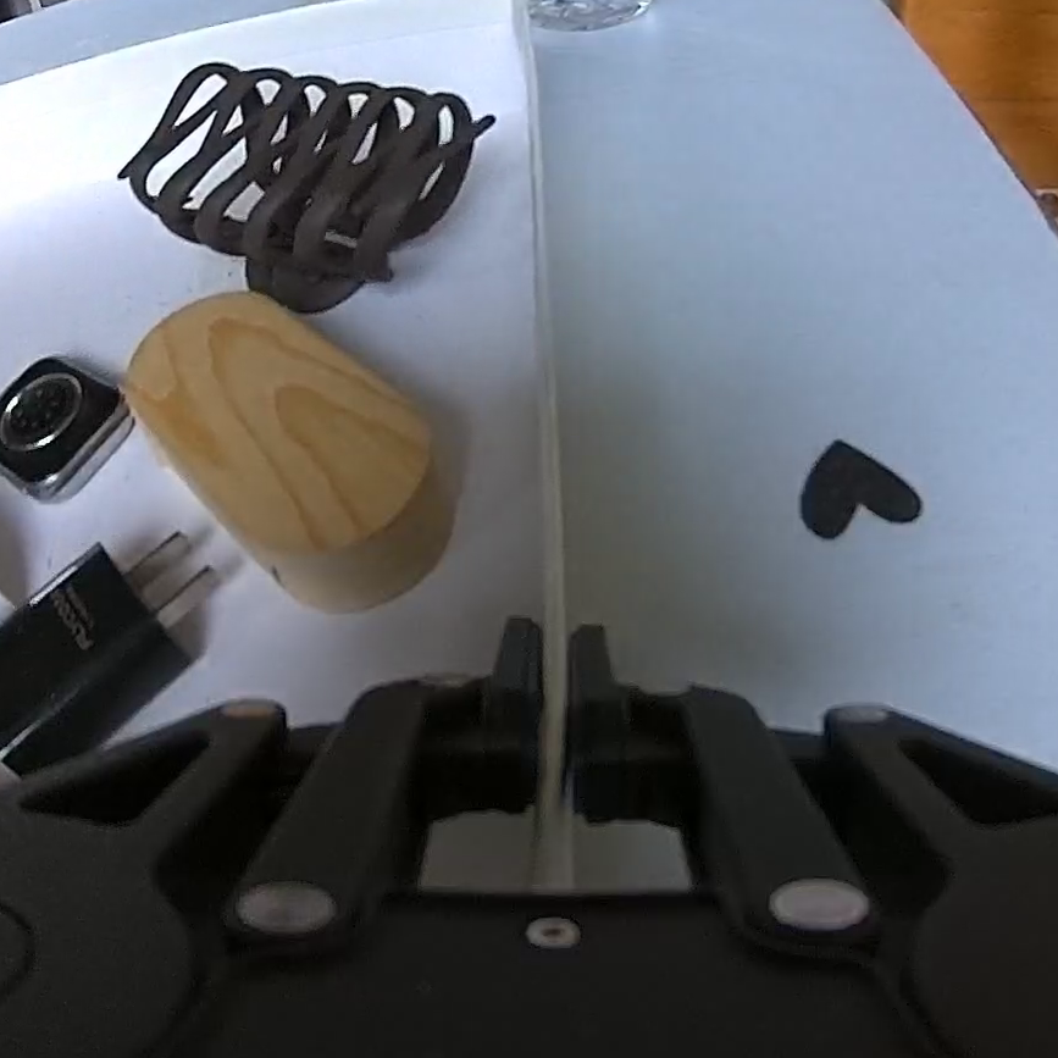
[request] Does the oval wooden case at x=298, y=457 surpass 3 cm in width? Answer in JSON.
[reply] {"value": true}
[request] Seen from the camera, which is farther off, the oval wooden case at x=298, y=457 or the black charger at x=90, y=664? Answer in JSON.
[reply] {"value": "oval wooden case"}
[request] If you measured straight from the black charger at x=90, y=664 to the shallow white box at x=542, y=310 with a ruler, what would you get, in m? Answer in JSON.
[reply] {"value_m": 0.140}
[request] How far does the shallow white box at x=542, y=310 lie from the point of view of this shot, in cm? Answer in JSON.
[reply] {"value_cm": 23.4}
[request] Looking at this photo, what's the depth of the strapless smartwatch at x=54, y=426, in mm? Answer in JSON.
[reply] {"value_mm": 207}
